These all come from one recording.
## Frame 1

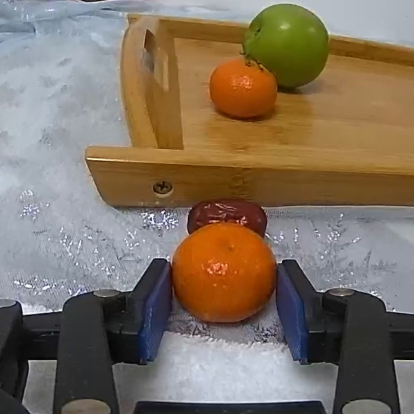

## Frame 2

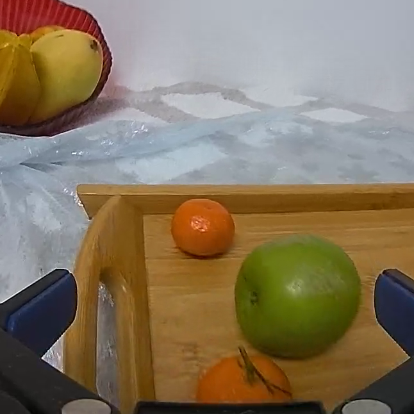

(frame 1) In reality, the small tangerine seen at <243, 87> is 4.0 cm wide.
